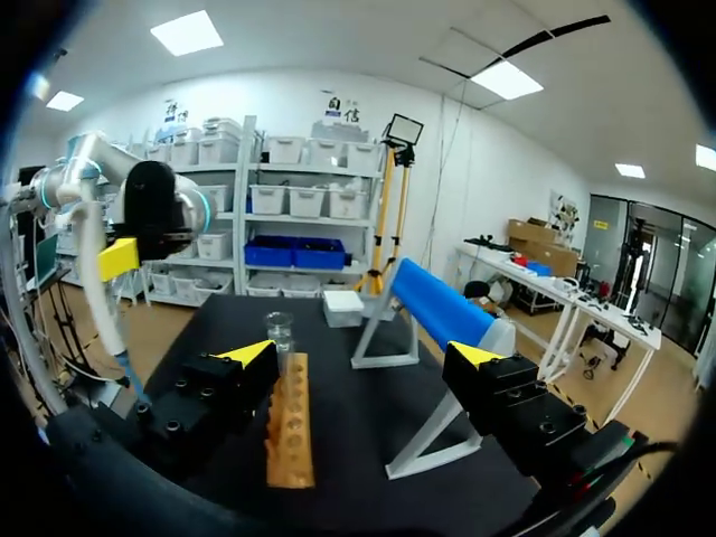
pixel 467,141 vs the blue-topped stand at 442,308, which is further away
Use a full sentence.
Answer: Between pixel 467,141 and the blue-topped stand at 442,308, the greater distance from the camera belongs to pixel 467,141.
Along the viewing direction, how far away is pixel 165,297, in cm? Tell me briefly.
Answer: The range from the camera to pixel 165,297 is 176 cm.
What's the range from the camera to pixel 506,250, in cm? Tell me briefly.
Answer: Pixel 506,250 lies at roughly 206 cm from the camera.
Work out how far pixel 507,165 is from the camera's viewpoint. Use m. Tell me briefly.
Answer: Looking through the camera, pixel 507,165 is about 2.73 m away.
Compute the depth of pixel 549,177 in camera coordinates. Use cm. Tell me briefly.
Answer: The camera is separated from pixel 549,177 by 298 cm.
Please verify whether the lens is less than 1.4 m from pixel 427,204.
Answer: No
